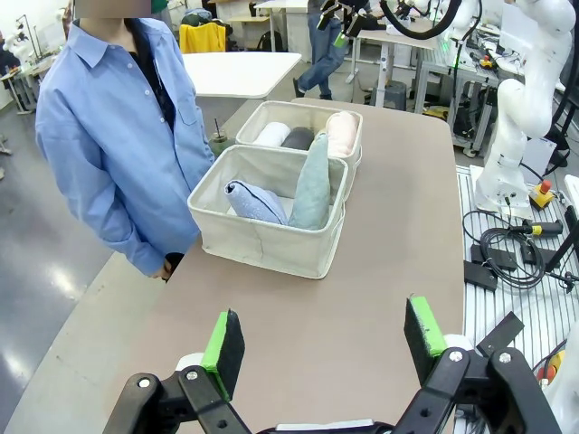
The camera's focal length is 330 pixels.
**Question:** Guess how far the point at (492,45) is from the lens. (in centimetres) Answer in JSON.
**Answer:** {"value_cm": 209.1}

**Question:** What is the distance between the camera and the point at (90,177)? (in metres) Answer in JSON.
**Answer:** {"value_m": 0.632}

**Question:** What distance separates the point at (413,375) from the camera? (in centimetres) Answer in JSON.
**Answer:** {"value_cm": 49.2}

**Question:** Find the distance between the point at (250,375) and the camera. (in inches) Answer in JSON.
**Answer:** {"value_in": 20.1}

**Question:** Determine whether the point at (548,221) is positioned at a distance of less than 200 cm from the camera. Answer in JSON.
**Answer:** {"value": true}

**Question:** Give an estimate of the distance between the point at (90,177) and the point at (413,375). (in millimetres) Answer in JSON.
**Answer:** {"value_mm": 760}

